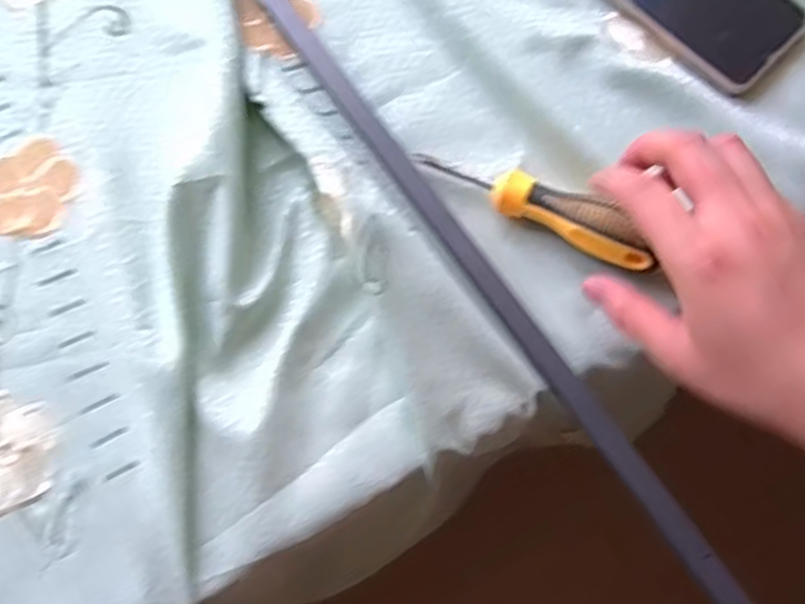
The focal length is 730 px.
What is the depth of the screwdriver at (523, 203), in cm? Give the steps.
Opposite edges: (418, 154), (656, 267)
Actual size across the view ≈ 14.9 cm
Size in pixels = √((656 - 418)² + (267 - 154)²) = 263 px
Depth = focal length × actual size / size in pixels = 730 × 14.9 / 263 = 41.4 cm
